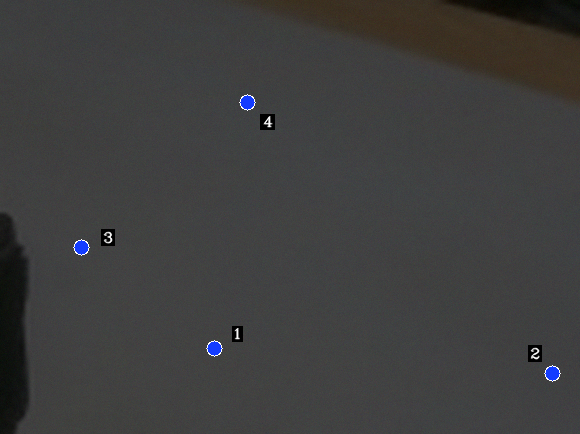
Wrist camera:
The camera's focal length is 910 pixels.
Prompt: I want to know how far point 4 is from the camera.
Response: 46.3 centimetres.

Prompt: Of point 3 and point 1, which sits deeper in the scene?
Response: Point 3.

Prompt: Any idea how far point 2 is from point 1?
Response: 11.9 centimetres.

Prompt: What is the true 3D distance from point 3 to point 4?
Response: 12.6 centimetres.

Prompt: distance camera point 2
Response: 30.7 centimetres.

